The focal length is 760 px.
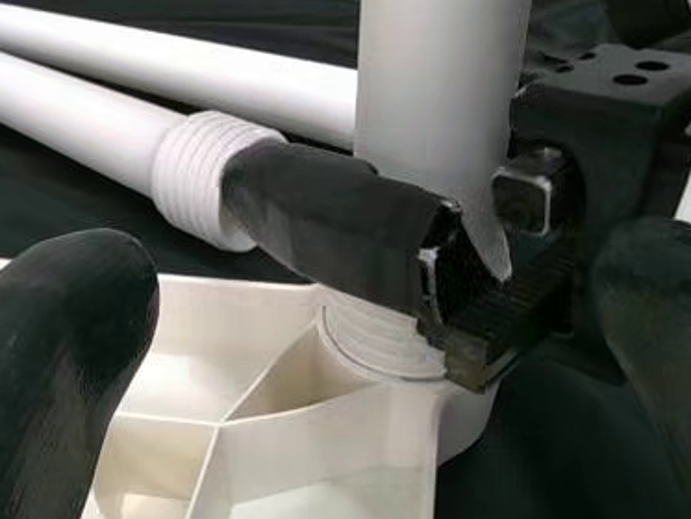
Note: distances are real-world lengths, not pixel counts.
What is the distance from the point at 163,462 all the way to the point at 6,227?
137 millimetres

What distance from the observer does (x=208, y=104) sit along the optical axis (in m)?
0.331

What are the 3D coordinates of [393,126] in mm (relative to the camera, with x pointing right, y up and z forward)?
(9, 27, 150)

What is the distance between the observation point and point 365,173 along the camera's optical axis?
0.144 meters

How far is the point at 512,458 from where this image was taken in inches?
8.34

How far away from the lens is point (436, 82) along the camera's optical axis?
14.3 centimetres

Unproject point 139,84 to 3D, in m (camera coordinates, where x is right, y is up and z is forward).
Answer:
(-0.097, 0.082, 0.344)

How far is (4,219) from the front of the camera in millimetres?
271

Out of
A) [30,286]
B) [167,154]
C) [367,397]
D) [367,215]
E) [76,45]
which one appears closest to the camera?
[30,286]

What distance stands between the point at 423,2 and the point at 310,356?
9.4 cm

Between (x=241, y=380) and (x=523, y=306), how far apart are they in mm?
93

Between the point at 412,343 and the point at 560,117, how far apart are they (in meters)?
0.066

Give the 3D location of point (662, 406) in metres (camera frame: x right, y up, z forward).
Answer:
(0.036, -0.017, 0.088)

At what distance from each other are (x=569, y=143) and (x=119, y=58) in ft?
0.885

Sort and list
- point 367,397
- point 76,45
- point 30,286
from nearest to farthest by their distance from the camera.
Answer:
point 30,286 → point 367,397 → point 76,45

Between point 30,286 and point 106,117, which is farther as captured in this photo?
point 106,117

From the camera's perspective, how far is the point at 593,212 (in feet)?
0.438

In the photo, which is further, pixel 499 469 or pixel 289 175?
pixel 499 469

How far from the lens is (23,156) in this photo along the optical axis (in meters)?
0.308

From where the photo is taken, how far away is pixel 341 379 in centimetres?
18.7

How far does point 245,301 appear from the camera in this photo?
195 millimetres

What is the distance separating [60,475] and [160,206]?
0.209m

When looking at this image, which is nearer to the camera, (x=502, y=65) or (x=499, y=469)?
(x=502, y=65)
